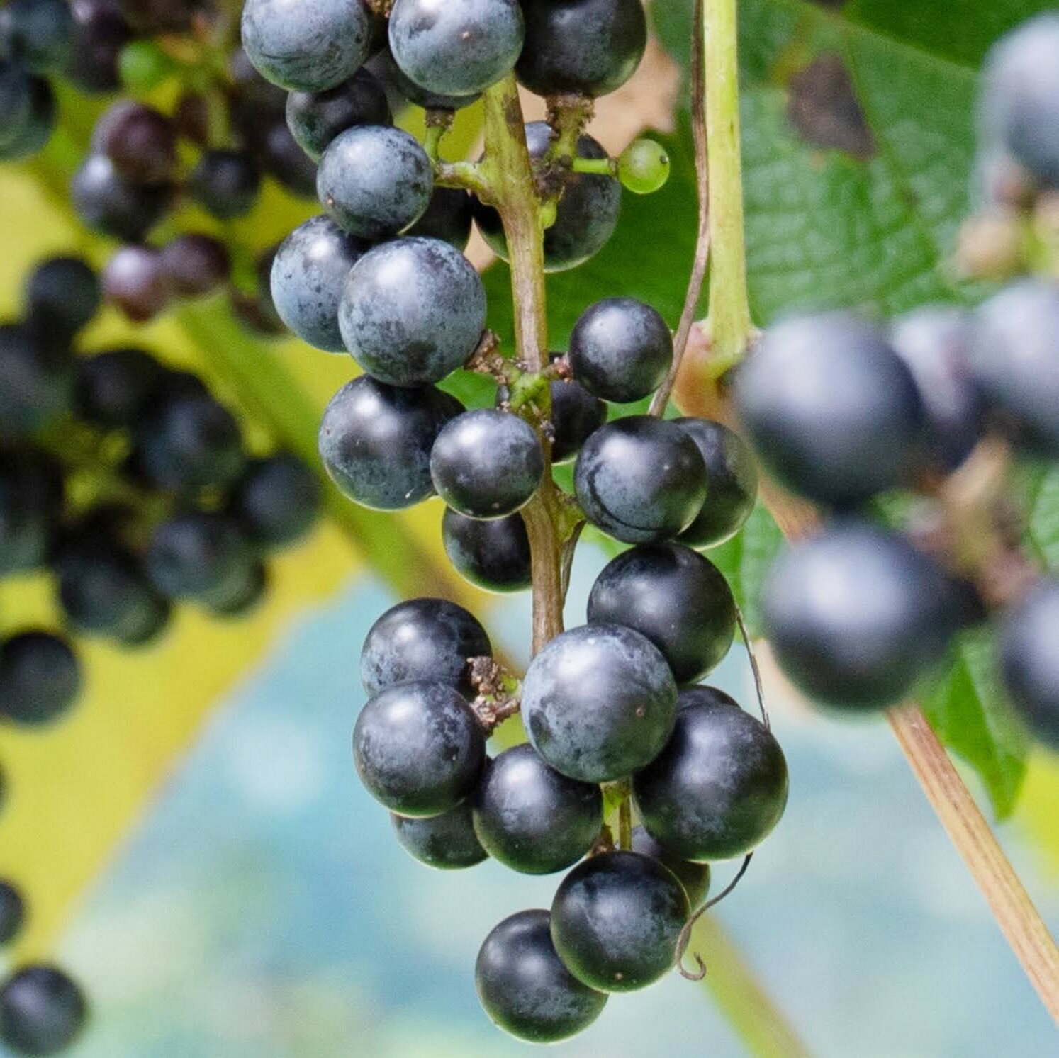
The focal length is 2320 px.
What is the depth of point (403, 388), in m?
0.179
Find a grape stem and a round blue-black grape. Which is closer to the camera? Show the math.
Grape stem: pixel (529, 329), depth ≈ 17.6 cm
Round blue-black grape: pixel (857, 616), depth ≈ 12.6 cm
Depths: 12.6 < 17.6
Answer: round blue-black grape
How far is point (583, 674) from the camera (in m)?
0.166
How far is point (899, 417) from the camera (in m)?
0.128
